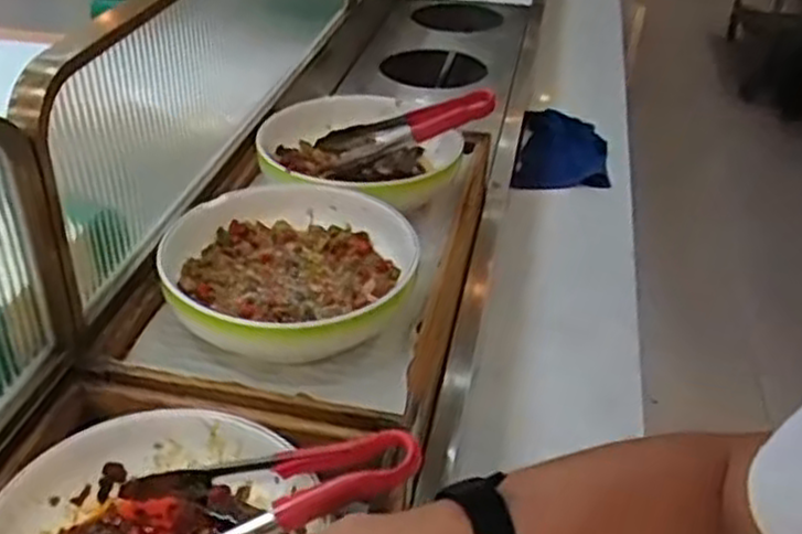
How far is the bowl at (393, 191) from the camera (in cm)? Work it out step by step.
Edges: (261, 125), (457, 169)
True size ~ 24.7 cm
Size in pixels = sqrt((457 - 261)**2 + (169 - 125)**2) = 201 px
Focal length ~ 830 px
Depth = focal length * true size / size in pixels = 830 * 24.7 / 201 = 102.0 cm
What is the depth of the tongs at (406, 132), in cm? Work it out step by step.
Edges: (318, 149), (496, 98)
True size ~ 23.1 cm
Size in pixels = sqrt((496 - 318)**2 + (149 - 98)**2) = 185 px
Depth = focal length * true size / size in pixels = 830 * 23.1 / 185 = 103.6 cm
